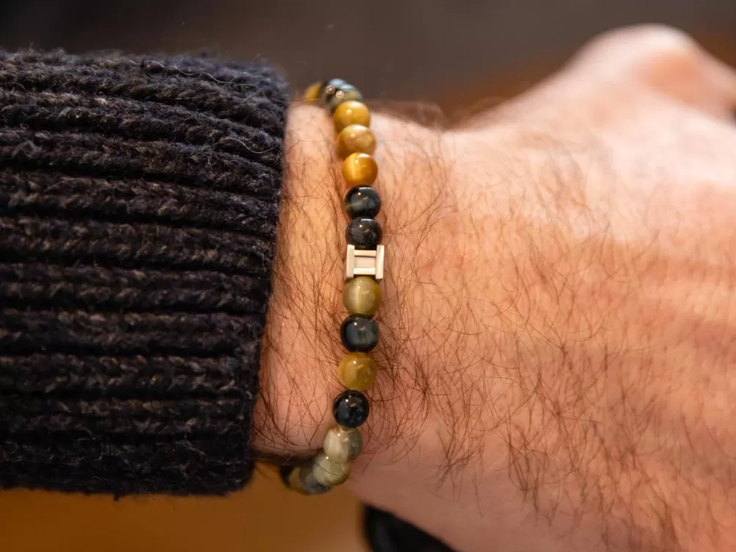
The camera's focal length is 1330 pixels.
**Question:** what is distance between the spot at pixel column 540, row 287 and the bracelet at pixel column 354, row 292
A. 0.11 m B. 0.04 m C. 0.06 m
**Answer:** B. 0.04 m

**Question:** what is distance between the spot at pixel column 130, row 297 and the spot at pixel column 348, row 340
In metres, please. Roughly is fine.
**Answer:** 0.04 m

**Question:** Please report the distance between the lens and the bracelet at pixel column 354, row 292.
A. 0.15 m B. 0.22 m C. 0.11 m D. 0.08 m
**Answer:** B. 0.22 m

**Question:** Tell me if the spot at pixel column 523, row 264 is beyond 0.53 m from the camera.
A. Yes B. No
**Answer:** B. No

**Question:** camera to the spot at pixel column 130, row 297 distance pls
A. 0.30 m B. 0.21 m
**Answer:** B. 0.21 m

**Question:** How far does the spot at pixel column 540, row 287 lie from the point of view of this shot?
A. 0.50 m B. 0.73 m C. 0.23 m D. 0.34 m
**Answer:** C. 0.23 m

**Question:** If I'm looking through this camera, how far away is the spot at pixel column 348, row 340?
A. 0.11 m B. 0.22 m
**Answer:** B. 0.22 m

